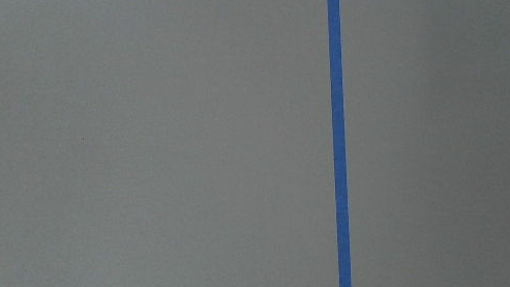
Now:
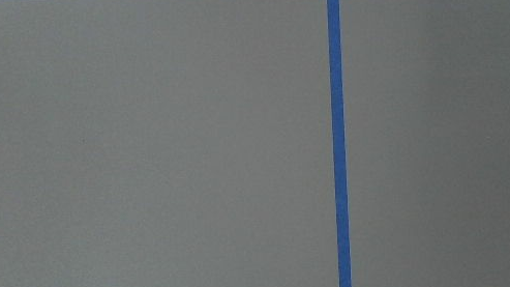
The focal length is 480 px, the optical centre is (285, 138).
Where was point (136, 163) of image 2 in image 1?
[136, 161]
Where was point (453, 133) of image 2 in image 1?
[453, 131]
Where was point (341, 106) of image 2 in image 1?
[342, 104]
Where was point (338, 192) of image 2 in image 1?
[339, 190]
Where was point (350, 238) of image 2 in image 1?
[350, 237]
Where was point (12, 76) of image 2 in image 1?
[12, 74]
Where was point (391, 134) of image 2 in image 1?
[391, 132]
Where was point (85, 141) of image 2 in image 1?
[85, 139]
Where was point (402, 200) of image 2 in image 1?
[403, 198]
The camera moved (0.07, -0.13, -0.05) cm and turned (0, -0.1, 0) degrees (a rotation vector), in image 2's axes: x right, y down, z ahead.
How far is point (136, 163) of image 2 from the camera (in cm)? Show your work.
In image 1: (136, 161)
Lens distortion: small
With the camera's turn undone = (136, 161) rotated by (0, 0.1, 0) degrees = (137, 161)
Shift in y = 161 - 163 = -2 px, too small to triangulate
Depth ≈ 39.6 cm
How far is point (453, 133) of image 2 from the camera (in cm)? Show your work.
In image 1: (453, 131)
Lens distortion: small
With the camera's turn undone = (453, 131) rotated by (0, 0.1, 0) degrees = (454, 131)
Shift in y = 131 - 133 = -2 px, too small to triangulate
Depth ≈ 40.6 cm
